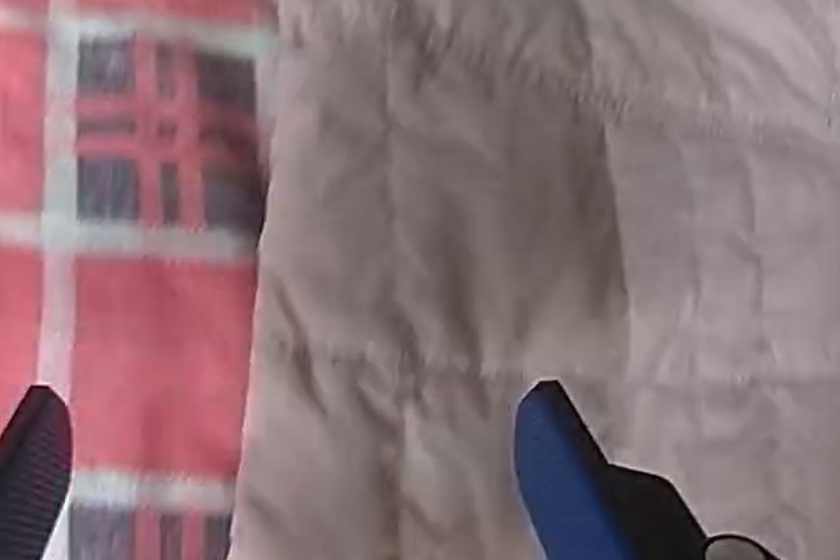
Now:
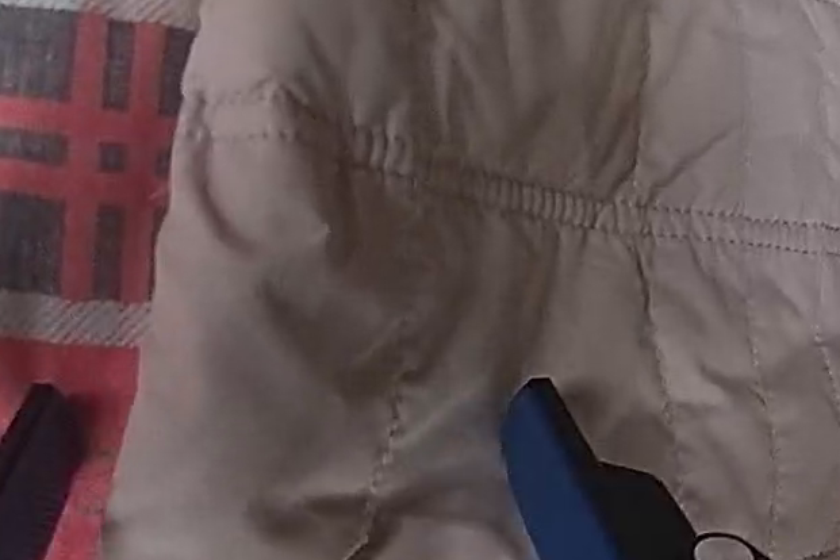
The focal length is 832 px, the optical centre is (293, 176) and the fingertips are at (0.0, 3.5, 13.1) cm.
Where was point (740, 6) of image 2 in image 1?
[703, 414]
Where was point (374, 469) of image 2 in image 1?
out of view
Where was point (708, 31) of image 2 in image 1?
[670, 450]
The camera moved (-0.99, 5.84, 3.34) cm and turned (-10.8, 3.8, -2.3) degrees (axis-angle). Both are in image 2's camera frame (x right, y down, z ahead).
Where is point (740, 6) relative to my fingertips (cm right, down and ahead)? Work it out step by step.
In image 1: (703, 414)
Lens distortion: too large to triangulate
Depth ≈ 14.6 cm
Right of the camera ≈ 8.9 cm
Down from the camera ≈ -3.4 cm
Offset = (right, down, depth) - fingertips = (8.9, -3.4, 14.6) - (0.0, 3.5, 13.1) = (8.9, -6.9, 1.5) cm
Between the fingers? no
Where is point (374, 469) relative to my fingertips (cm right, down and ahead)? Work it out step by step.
In image 1: out of view, so can't triangulate
Depth ≈ 10.8 cm
Right of the camera ≈ 1.1 cm
Down from the camera ≈ 4.0 cm
Offset = (right, down, depth) - fingertips = (1.1, 4.0, 10.8) - (0.0, 3.5, 13.1) = (1.1, 0.5, -2.3) cm
Between the fingers? yes
